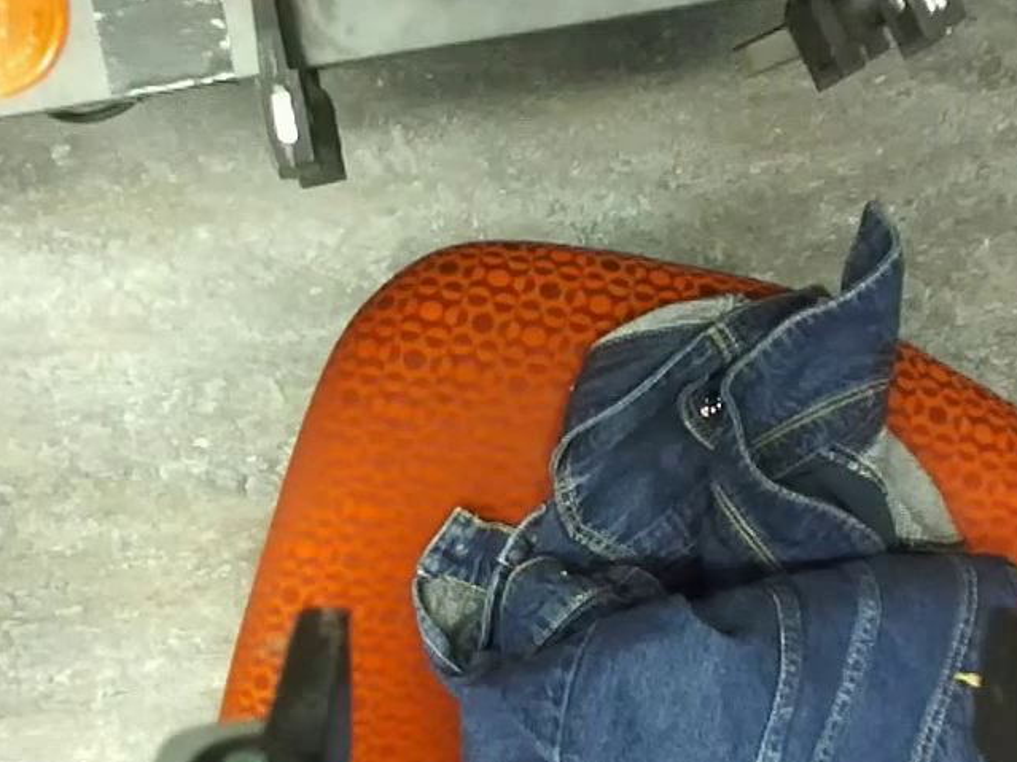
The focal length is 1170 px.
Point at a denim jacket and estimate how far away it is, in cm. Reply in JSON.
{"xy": [702, 646], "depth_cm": 53.5}
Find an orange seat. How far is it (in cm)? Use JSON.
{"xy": [425, 439], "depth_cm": 67.4}
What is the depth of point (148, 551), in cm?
128.4
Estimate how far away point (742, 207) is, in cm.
121.8
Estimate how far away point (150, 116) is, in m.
1.161
